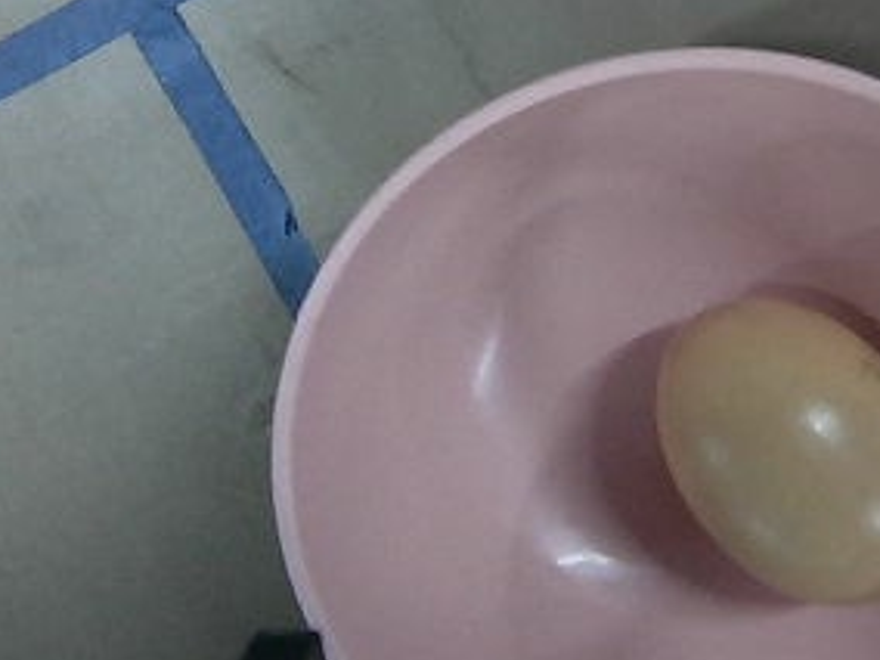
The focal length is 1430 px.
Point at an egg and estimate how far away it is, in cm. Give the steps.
Position in the image: (800, 450)
Endpoints: (728, 304), (873, 595)
Size in pixels = sqrt((873 - 728)^2 + (595 - 304)^2) = 325 px
Actual size ≈ 5.5 cm
Distance = focal length * actual size / size in pixels = 1430 * 5.5 / 325 = 24.2 cm
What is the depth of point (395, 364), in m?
0.25
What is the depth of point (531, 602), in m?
0.26
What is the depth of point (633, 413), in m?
0.27
